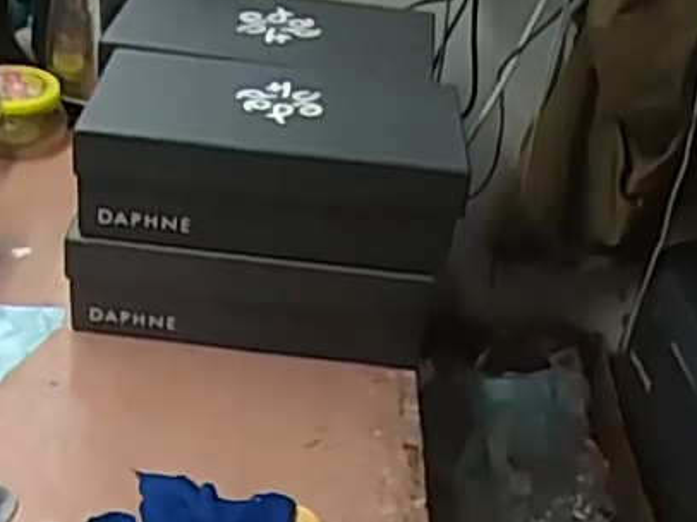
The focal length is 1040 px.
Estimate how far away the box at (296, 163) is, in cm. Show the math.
Opposite edges: (72, 135), (470, 180)
True size ≈ 32.8 cm
Apparent size = √((470 − 72)² + (180 − 135)²) = 401 px
Distance = focal length × true size / apparent size = 1040 × 32.8 / 401 = 85.1 cm
